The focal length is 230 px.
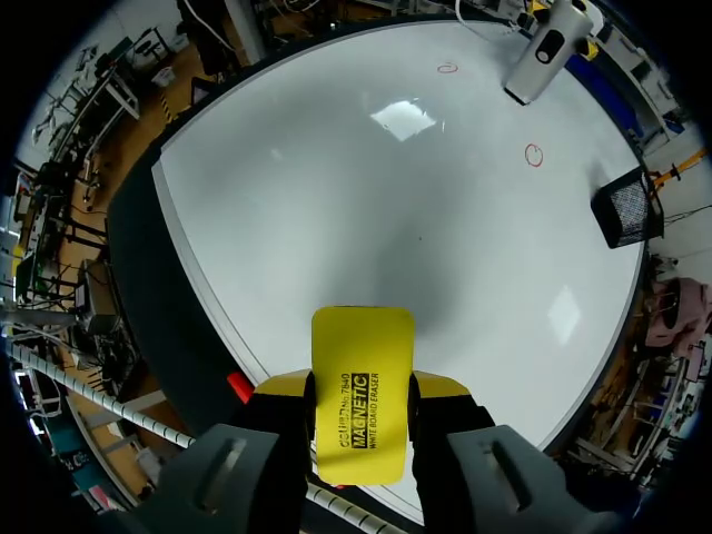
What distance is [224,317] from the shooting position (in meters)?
0.169

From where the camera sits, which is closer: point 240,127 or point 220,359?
point 220,359

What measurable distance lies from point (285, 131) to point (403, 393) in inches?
9.23

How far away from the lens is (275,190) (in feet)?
0.599

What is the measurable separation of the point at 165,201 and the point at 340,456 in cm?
28.4

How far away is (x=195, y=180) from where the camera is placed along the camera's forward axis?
0.186 m

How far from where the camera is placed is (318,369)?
0.319ft

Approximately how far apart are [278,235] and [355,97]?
167 mm

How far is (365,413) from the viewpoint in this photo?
9.3cm

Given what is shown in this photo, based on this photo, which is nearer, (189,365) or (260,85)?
(189,365)

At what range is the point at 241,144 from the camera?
190 millimetres

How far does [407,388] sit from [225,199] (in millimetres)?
208

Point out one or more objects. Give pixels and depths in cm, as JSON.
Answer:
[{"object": "eraser", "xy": [361, 377], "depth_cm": 9.6}]

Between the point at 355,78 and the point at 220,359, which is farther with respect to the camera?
the point at 355,78

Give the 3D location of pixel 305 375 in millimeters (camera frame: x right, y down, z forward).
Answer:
(-24, 45, 93)

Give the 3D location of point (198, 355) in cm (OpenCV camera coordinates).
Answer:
(-14.7, 7.5, 16.5)

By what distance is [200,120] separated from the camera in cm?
19.9

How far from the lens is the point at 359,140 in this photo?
7.42 inches
